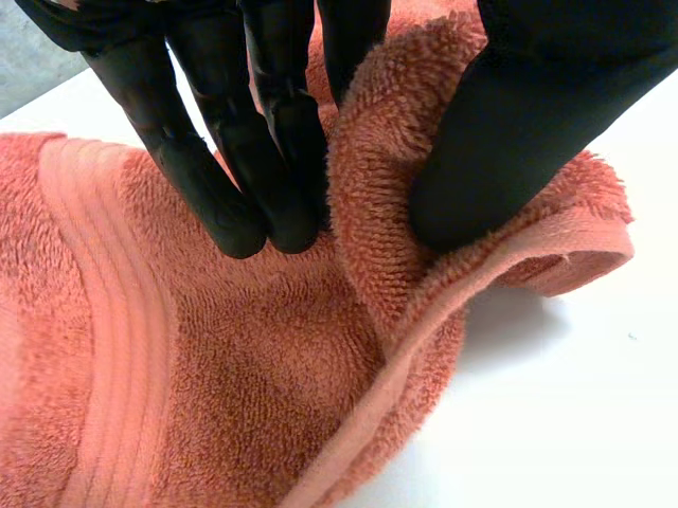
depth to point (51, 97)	52 cm
